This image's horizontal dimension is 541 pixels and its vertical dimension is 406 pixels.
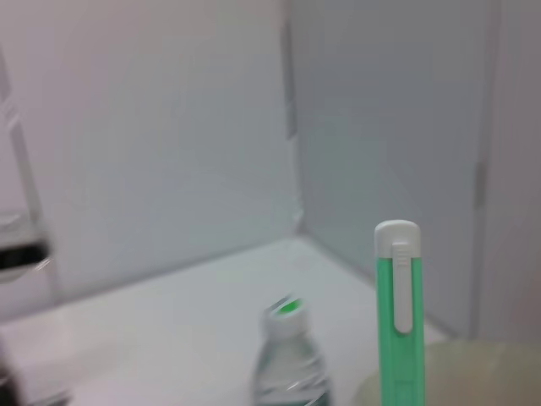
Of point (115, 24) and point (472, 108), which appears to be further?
point (115, 24)

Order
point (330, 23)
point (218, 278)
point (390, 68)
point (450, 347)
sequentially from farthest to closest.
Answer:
point (218, 278)
point (330, 23)
point (390, 68)
point (450, 347)

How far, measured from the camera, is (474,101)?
1.602ft

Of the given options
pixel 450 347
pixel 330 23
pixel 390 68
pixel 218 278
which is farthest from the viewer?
pixel 218 278

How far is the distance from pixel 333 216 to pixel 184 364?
32.1 cm

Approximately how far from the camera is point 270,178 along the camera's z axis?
85.7 cm

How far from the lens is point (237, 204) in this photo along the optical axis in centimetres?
84.5

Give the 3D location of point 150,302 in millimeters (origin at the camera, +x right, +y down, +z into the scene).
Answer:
(-180, 141, 740)

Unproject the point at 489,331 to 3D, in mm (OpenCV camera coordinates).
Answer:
(223, 133, 539)

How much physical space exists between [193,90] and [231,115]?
70 millimetres

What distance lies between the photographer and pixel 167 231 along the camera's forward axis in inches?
31.83

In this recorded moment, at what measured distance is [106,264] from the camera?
2.572 feet

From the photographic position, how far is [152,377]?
58.2 centimetres

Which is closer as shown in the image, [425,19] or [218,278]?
[425,19]

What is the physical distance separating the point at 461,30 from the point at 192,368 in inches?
17.91

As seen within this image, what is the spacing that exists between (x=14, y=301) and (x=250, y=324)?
35.2cm

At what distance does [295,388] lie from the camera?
0.351 meters

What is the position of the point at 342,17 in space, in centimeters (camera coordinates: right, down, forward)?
(8.4, -23.5, 64.9)

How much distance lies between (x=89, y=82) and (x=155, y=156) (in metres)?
0.137

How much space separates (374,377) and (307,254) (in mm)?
380

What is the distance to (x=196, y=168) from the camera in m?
0.798

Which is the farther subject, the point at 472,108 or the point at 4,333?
the point at 4,333

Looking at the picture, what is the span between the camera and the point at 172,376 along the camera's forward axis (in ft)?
1.903
